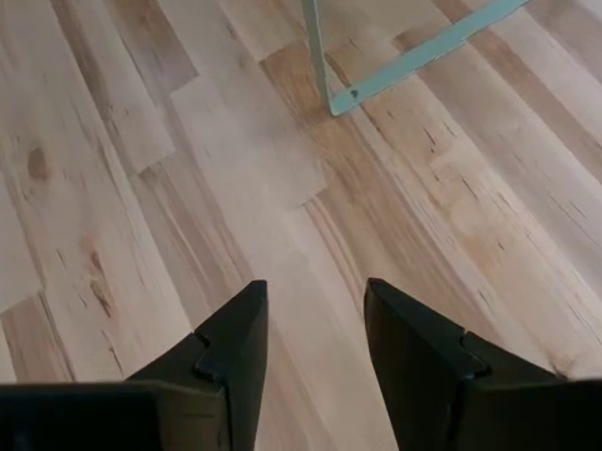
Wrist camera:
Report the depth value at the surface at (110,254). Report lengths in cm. Close to 29.1 centimetres.
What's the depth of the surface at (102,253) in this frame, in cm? Around 29.3 centimetres.
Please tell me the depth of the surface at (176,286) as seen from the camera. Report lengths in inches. 10.9 inches from the camera.
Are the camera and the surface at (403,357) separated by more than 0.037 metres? yep
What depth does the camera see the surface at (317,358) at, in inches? It's about 9.9 inches away.
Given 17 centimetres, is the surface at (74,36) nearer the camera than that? nope
